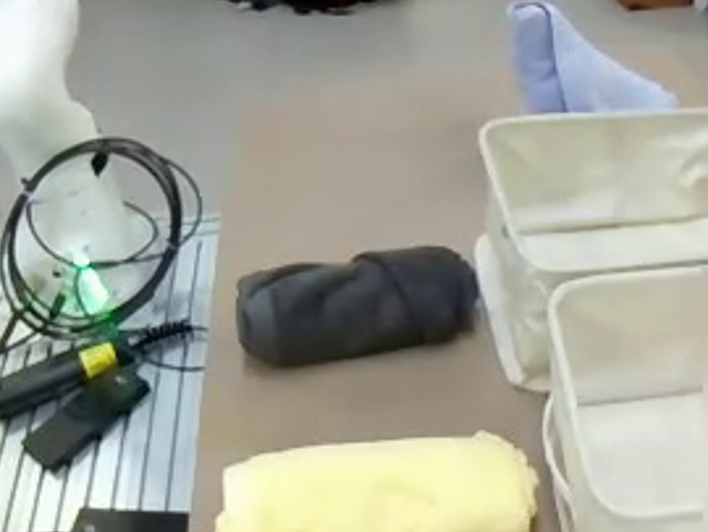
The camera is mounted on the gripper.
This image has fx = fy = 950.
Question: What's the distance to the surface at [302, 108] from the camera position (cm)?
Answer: 120.7 centimetres

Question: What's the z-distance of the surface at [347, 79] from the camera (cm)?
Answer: 314.3 centimetres

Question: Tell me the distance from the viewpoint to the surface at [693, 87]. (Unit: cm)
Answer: 114.0 centimetres

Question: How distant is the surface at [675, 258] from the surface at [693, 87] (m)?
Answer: 0.358 metres

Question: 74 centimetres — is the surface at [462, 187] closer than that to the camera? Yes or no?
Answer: no

